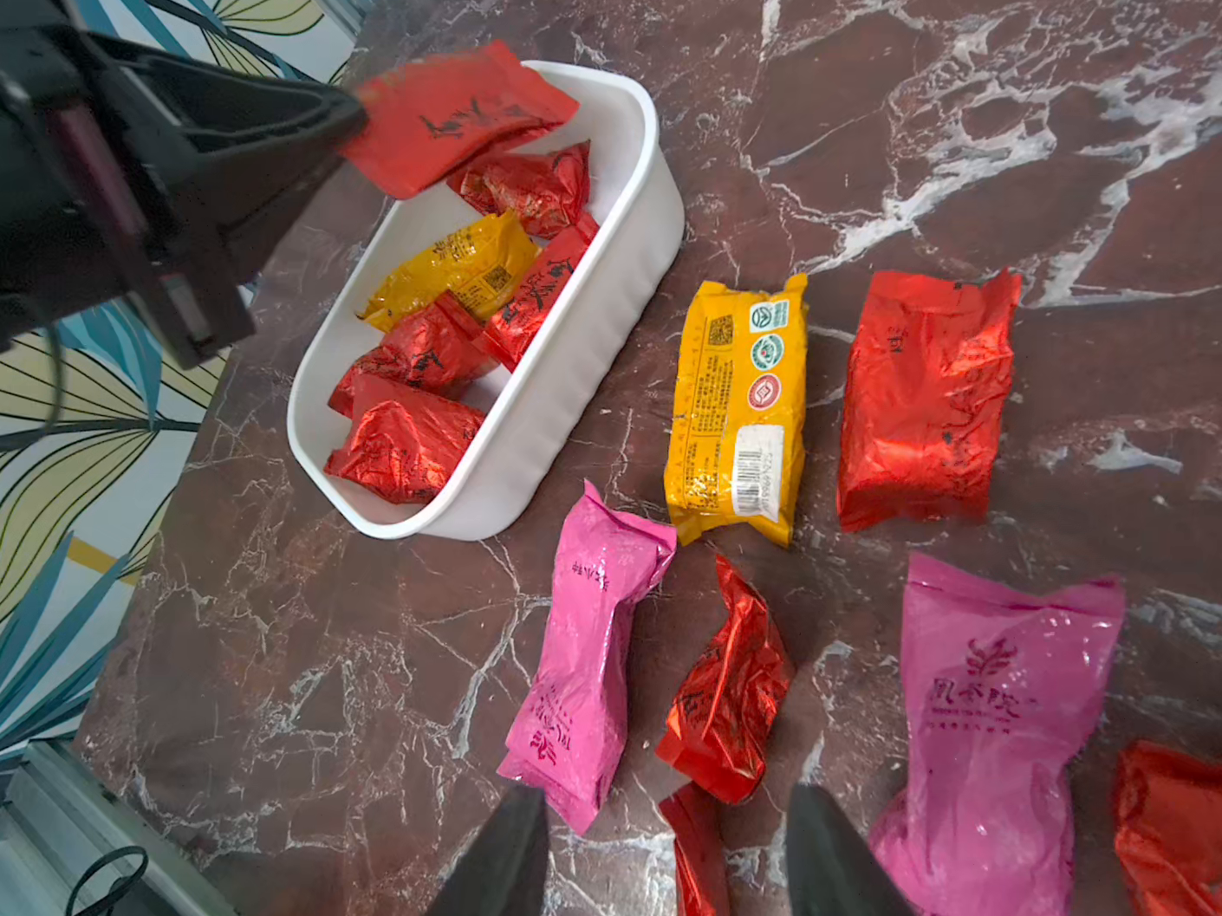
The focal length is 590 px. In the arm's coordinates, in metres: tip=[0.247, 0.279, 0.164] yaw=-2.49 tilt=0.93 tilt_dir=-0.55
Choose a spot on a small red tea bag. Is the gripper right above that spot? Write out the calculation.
Small red tea bag: at (724, 708)
Spot straight below the gripper: (838, 770)
Offset right in the picture ~ -0.035 m
Offset up in the picture ~ 0.020 m
Picture right, in the arm's axes = (cos(yaw), sin(yaw)) = (cos(-2.49), sin(-2.49)) = (-0.795, -0.606)
Picture up, in the arm's axes = (-sin(yaw), cos(yaw)) = (0.606, -0.795)
Move = offset right * picture right + offset up * picture up = -0.035 * (-0.795, -0.606) + 0.020 * (0.606, -0.795) = (0.040, 0.005) m
Target = tip + move = (0.247, 0.279) + (0.040, 0.005) = (0.287, 0.284) m
Distance to move = sqrt(0.040**2 + 0.005**2) = 0.040 m
Lined up (within 0.02 m)? 0.040 >= 0.02, so no
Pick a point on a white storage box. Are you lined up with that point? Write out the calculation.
White storage box: at (534, 400)
Spot straight below the gripper: (838, 770)
Offset right in the picture ~ -0.116 m
Offset up in the picture ~ 0.149 m
Picture right, in the arm's axes = (cos(yaw), sin(yaw)) = (cos(-2.49), sin(-2.49)) = (-0.795, -0.606)
Picture up, in the arm's axes = (-sin(yaw), cos(yaw)) = (0.606, -0.795)
Move = offset right * picture right + offset up * picture up = -0.116 * (-0.795, -0.606) + 0.149 * (0.606, -0.795) = (0.183, -0.048) m
Target = tip + move = (0.247, 0.279) + (0.183, -0.048) = (0.430, 0.231) m
Distance to move = sqrt(0.183**2 + (-0.048)**2) = 0.189 m
Lined up (within 0.02 m)? 0.189 >= 0.02, so no
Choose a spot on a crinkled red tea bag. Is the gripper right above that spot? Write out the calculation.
Crinkled red tea bag: at (412, 430)
Spot straight below the gripper: (838, 770)
Offset right in the picture ~ -0.191 m
Offset up in the picture ~ 0.148 m
Picture right, in the arm's axes = (cos(yaw), sin(yaw)) = (cos(-2.49), sin(-2.49)) = (-0.795, -0.606)
Picture up, in the arm's axes = (-sin(yaw), cos(yaw)) = (0.606, -0.795)
Move = offset right * picture right + offset up * picture up = -0.191 * (-0.795, -0.606) + 0.148 * (0.606, -0.795) = (0.242, -0.002) m
Target = tip + move = (0.247, 0.279) + (0.242, -0.002) = (0.489, 0.277) m
Distance to move = sqrt(0.242**2 + (-0.002)**2) = 0.242 m
Lined up (within 0.02 m)? 0.242 >= 0.02, so no
